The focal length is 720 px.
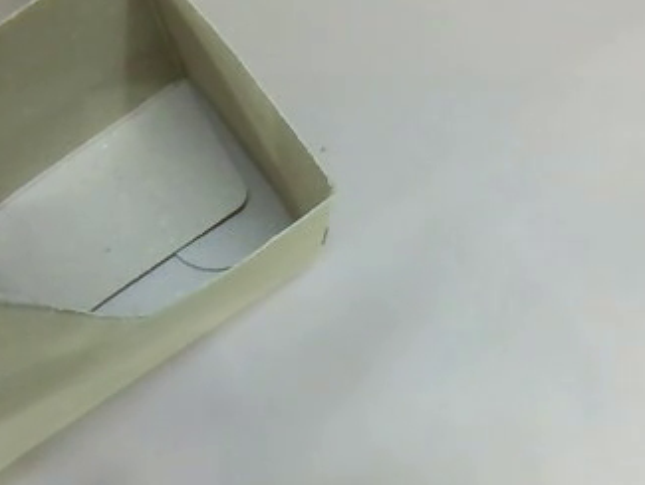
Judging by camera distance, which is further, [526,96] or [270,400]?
[526,96]

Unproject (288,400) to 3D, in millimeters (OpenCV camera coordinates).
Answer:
(-11, 53, 238)

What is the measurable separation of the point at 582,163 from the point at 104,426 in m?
0.198

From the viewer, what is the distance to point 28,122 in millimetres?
215

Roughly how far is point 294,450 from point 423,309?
0.213 ft

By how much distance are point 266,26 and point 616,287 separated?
160 millimetres

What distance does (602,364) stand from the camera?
0.242 meters

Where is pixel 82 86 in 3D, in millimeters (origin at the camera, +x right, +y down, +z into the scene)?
(-74, -51, 216)

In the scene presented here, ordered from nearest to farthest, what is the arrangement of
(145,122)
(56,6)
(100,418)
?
1. (56,6)
2. (100,418)
3. (145,122)

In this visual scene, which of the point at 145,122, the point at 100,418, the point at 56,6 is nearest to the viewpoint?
the point at 56,6

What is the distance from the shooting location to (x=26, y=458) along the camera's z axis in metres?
0.232

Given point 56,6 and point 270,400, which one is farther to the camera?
point 270,400

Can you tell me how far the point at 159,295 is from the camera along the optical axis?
245 mm

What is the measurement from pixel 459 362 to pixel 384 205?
6.0 cm

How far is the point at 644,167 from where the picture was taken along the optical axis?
0.258m

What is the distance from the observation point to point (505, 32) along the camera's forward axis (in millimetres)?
269

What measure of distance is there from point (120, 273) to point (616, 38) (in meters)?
0.215

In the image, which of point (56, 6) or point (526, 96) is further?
point (526, 96)

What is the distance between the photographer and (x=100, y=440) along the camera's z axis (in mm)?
234

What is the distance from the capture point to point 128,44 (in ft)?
0.699

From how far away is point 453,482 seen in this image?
0.764 ft

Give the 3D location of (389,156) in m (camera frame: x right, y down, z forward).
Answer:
(0.025, -0.031, 0.257)

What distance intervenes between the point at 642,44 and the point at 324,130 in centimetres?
13.8
